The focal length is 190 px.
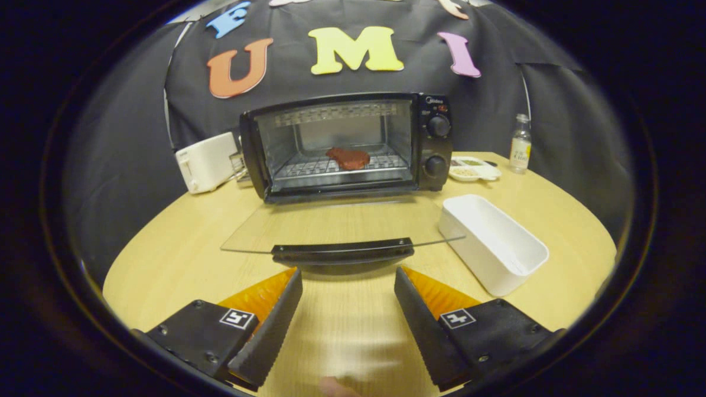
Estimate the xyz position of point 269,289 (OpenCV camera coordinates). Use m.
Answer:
(-0.056, 0.071, 0.105)

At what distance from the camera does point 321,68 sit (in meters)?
0.531

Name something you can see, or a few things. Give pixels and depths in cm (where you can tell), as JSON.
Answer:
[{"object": "glass bottle", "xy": [520, 143]}, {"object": "white toaster", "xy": [207, 161], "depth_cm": 40.9}, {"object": "white rectangular tub", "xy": [493, 244]}, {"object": "small white dish", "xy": [474, 171], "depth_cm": 39.2}, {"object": "black toaster oven", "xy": [434, 143], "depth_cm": 27.2}]

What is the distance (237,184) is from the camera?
43.7 centimetres

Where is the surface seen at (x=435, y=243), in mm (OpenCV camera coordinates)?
(103, 64, 218)

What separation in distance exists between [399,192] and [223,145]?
55.5cm

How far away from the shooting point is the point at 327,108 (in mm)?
288

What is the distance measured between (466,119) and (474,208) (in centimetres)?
63.5

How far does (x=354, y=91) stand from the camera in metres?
0.581

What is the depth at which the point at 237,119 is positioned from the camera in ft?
1.892

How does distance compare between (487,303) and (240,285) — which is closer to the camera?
(487,303)

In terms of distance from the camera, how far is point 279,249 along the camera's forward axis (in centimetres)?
16.0

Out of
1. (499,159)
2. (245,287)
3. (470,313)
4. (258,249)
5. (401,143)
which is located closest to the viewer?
(470,313)

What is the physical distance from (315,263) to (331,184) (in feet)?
0.616

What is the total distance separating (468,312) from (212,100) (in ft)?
3.098

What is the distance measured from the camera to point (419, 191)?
350 mm

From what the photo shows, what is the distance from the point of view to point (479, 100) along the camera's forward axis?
57.7 cm

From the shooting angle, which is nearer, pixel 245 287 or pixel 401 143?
pixel 245 287
